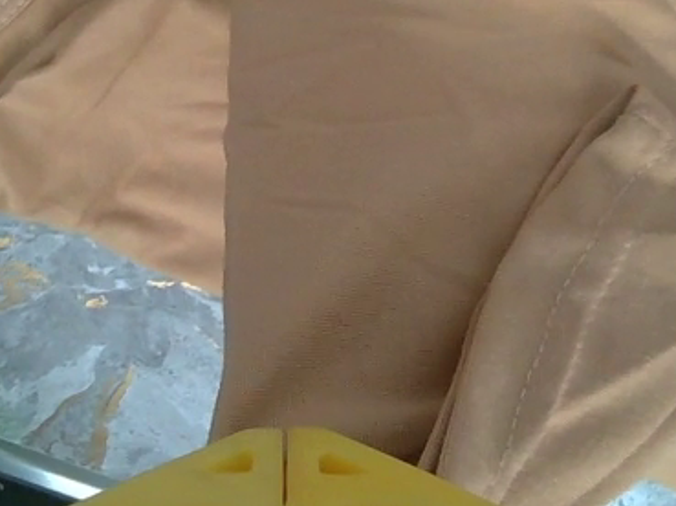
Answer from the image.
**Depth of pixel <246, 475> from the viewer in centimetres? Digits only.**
7.8

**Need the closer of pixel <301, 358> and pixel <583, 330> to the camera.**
pixel <301, 358>

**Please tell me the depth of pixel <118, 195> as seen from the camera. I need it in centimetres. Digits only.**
19.7

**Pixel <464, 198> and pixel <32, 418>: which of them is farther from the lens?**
pixel <32, 418>

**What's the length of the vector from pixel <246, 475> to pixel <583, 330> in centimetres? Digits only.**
11.0

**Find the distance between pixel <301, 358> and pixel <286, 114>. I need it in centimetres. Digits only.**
5.4

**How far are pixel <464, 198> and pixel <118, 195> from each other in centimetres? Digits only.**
9.6

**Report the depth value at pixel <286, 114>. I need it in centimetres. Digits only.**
15.7

